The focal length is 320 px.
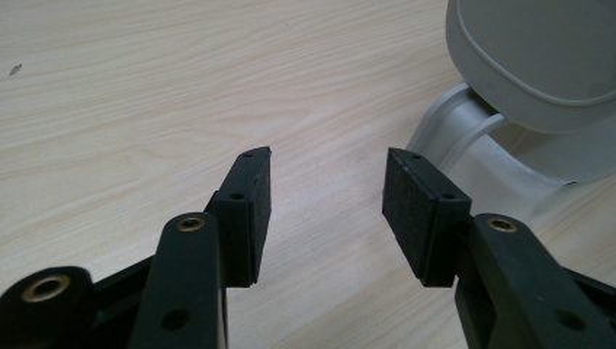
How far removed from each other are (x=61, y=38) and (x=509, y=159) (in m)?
0.359

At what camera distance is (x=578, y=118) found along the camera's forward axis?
9.7cm

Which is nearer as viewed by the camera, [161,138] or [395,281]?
[395,281]

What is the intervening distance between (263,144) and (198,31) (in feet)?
0.529

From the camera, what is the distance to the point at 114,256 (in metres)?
0.166

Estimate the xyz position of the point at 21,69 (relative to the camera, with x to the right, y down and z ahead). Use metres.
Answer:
(-0.230, -0.085, 0.251)

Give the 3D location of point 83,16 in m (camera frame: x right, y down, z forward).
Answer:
(-0.218, -0.154, 0.304)

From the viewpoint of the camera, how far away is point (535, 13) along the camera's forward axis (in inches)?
3.88

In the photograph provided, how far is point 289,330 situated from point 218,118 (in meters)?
0.154

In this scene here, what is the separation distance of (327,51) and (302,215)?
180mm

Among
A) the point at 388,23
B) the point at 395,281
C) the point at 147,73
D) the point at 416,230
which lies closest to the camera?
the point at 416,230

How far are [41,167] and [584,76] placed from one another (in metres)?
0.270

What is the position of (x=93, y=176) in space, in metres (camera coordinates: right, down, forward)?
(-0.134, 0.001, 0.195)

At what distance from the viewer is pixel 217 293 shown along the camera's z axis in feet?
0.182

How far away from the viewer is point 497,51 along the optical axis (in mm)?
111

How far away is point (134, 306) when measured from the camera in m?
0.065

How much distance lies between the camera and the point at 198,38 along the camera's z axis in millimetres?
295

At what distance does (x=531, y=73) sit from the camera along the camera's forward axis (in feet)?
0.339

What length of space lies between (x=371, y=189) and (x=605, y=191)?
0.551ft

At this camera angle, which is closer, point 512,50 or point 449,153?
point 512,50

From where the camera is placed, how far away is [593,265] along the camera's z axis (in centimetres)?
18.4

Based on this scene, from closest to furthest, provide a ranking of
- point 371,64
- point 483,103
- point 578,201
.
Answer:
point 483,103
point 578,201
point 371,64

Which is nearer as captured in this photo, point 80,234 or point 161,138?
point 80,234
